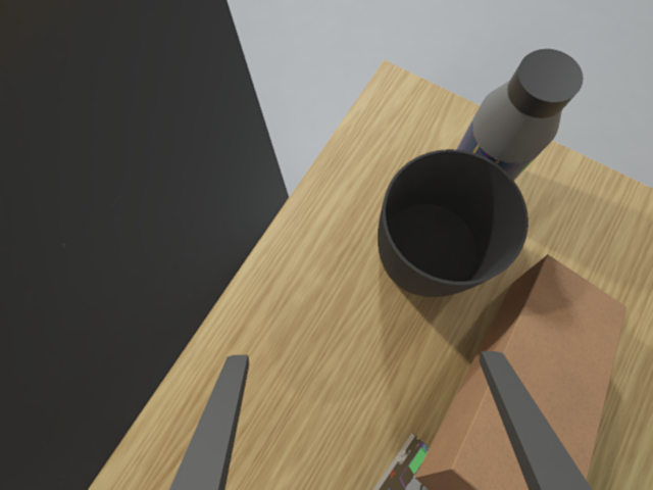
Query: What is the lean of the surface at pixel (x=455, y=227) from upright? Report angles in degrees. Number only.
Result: 90
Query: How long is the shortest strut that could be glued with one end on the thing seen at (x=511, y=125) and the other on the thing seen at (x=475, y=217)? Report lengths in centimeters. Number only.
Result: 0.6
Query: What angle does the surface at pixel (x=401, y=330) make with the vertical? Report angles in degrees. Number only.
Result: 90
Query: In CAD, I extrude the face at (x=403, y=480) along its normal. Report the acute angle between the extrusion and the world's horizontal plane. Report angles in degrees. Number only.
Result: 0
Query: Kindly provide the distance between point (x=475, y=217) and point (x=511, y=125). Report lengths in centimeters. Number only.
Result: 7.7
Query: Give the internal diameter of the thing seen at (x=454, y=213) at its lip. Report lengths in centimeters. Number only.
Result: 7.4
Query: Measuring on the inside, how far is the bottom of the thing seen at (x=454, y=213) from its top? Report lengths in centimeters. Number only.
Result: 6.8
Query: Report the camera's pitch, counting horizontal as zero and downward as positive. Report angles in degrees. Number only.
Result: 74
